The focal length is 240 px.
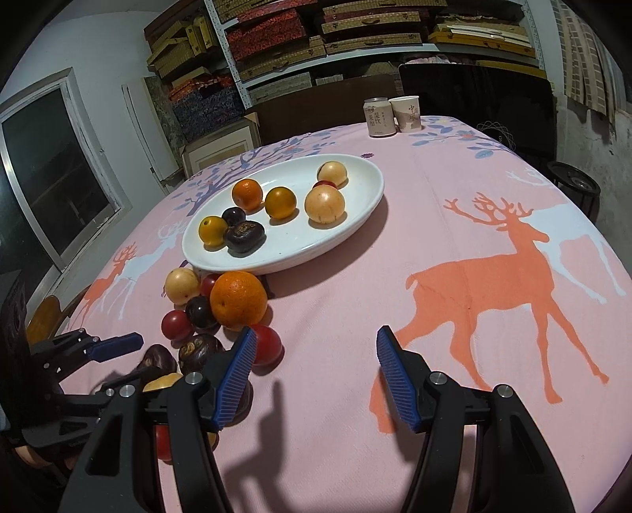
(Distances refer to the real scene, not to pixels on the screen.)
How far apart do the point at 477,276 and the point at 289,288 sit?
0.160 meters

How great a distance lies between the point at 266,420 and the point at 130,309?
0.264 meters

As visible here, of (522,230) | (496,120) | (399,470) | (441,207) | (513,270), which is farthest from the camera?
(496,120)

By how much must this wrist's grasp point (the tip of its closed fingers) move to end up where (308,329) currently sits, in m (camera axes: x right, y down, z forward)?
(-0.008, 0.008, 0.047)

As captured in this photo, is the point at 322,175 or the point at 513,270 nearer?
the point at 513,270

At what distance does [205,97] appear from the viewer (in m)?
1.270

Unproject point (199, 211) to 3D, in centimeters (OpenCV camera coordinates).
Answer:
(-17.2, -8.4, 31.8)

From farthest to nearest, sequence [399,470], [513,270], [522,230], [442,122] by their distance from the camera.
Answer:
[442,122] → [522,230] → [513,270] → [399,470]

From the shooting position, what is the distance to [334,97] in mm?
1108

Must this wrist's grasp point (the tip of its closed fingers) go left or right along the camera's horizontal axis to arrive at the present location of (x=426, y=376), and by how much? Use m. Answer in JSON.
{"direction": "right", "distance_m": 0.038}

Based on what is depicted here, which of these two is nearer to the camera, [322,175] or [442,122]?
[322,175]

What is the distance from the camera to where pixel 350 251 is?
0.226 meters

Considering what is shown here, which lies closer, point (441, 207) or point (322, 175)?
point (441, 207)

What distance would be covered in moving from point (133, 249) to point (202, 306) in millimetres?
362

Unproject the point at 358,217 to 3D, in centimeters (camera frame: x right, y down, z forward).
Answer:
(3.4, -4.4, 20.1)

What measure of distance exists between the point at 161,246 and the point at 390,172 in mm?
401

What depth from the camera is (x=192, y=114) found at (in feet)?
4.361

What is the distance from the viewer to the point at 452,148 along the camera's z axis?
342 mm

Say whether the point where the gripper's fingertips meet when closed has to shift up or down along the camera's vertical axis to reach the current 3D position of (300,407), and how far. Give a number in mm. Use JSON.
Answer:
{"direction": "down", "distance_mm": 49}

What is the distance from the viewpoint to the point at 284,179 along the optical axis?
0.373 m

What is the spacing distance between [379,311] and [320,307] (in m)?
0.046

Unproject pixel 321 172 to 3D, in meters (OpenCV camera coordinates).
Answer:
(0.005, -0.127, 0.303)

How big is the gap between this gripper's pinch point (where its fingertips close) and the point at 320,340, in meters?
0.039

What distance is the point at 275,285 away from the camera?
221 mm

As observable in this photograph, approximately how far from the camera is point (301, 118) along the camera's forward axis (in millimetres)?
1216

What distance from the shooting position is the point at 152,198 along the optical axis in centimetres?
130.7

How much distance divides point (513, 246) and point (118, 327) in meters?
0.460
